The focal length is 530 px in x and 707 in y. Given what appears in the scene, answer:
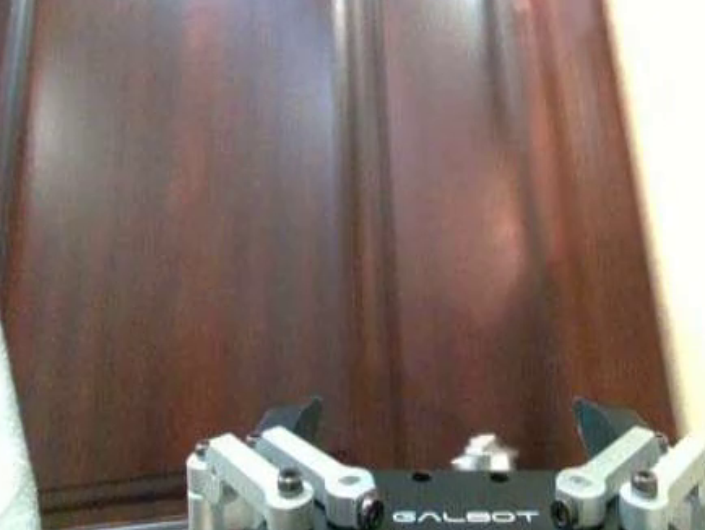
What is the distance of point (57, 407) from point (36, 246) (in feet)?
0.462

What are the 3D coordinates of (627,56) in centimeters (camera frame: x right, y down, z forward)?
(18.7, -10.6, 33.4)

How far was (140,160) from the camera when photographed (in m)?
0.591

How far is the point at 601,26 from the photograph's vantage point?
0.346 meters

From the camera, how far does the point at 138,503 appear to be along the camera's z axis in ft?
1.658

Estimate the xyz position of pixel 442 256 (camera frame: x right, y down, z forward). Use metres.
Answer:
(0.077, -0.006, 0.444)

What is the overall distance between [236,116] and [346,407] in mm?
255

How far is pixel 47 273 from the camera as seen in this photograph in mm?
601

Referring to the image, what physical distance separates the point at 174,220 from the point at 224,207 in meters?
0.057

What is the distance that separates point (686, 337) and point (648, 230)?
53mm

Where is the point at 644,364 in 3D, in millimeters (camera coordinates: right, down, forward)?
(172, 45, 296)

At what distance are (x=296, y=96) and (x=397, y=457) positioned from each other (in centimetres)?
28.0

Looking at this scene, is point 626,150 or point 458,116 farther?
point 458,116

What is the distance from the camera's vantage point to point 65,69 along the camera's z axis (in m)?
0.658

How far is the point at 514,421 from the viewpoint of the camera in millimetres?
393

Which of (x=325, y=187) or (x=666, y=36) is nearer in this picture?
(x=666, y=36)

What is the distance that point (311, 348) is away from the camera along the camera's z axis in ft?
1.559

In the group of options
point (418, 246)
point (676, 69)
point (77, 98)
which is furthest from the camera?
point (77, 98)

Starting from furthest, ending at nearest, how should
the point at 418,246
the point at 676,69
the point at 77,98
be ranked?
the point at 77,98, the point at 418,246, the point at 676,69

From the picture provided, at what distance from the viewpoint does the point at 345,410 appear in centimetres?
45.2

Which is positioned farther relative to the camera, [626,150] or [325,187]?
[325,187]

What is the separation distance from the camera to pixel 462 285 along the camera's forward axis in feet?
1.420

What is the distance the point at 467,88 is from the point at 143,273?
0.345m
